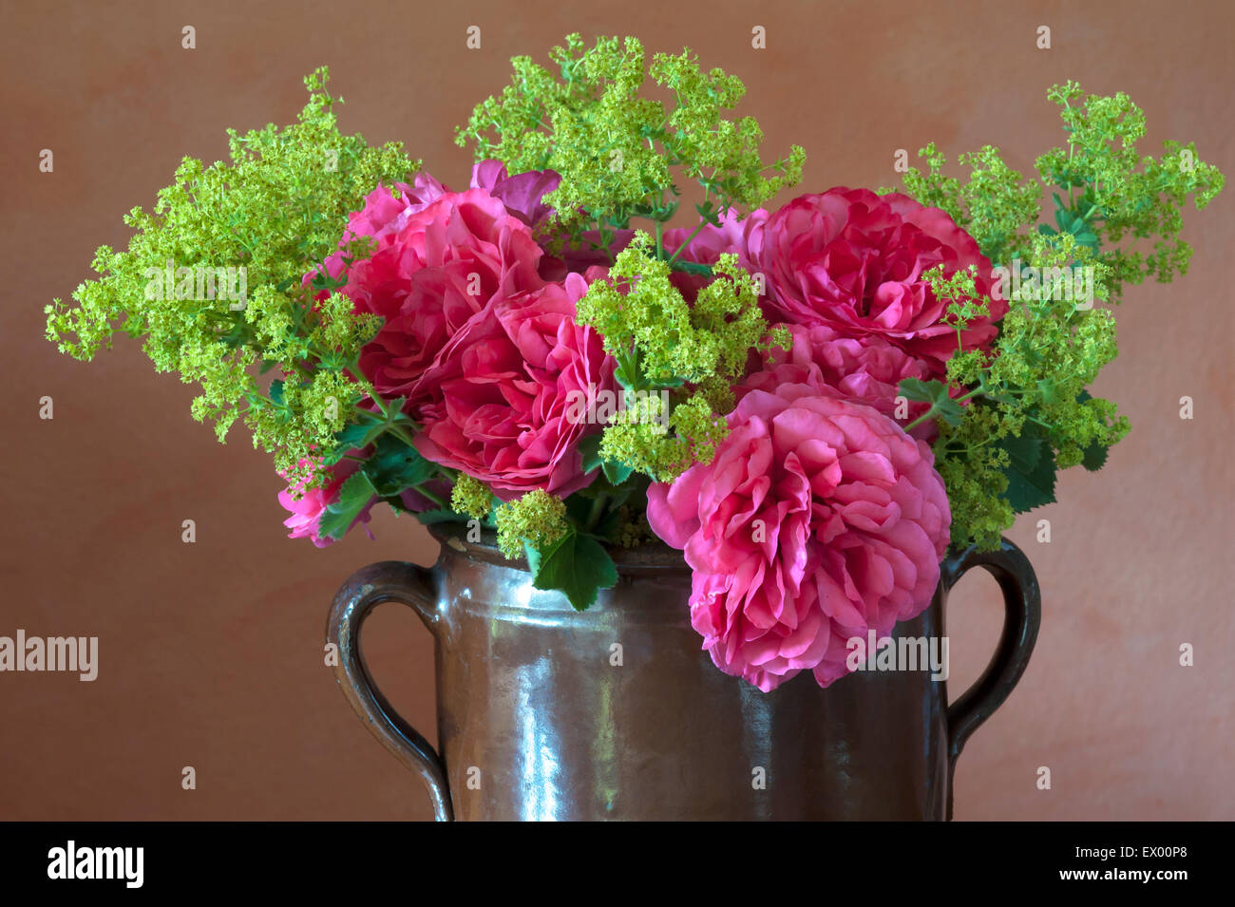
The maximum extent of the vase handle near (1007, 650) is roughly ten centimetres.
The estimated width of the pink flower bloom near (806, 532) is nine centimetres.
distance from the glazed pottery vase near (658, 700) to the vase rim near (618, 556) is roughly five centimetres
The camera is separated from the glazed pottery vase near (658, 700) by sixty-seven centimetres.
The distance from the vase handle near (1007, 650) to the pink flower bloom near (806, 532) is sixteen centimetres.
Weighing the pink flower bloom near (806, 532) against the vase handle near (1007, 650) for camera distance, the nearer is the pink flower bloom.
